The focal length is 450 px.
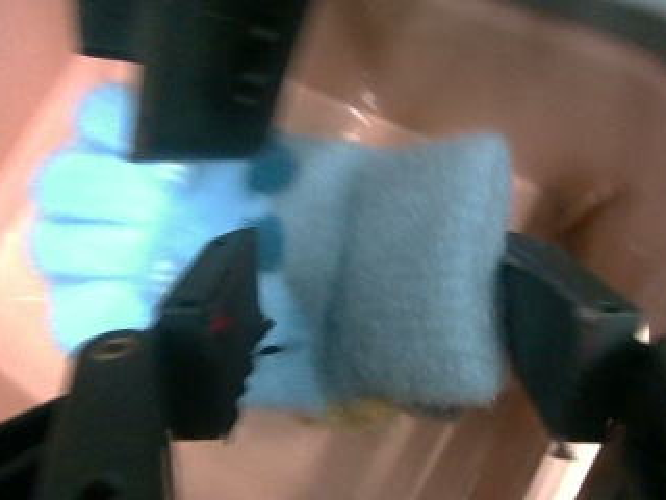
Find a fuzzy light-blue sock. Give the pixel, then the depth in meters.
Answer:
[394,282], 0.100 meters

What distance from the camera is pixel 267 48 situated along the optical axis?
71mm

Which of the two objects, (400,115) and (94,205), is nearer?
(94,205)

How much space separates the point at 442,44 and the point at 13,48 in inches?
7.56

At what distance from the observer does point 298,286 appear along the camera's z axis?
0.11 m

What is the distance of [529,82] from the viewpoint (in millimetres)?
122

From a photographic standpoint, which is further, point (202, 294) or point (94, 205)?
point (94, 205)

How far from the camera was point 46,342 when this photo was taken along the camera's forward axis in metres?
0.20

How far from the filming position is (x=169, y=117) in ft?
0.23

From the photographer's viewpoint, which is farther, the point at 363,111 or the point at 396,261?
the point at 363,111

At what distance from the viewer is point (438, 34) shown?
12.6cm

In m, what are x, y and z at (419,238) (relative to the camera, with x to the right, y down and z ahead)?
(0.019, -0.003, 0.099)

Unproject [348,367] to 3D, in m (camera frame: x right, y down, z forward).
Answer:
(0.004, 0.027, 0.104)

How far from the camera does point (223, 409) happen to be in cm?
7.3

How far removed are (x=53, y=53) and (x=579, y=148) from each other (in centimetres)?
23.4

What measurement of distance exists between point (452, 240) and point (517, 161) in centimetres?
8.8

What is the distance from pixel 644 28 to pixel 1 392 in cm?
24.3

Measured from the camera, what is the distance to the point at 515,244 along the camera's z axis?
9.0cm
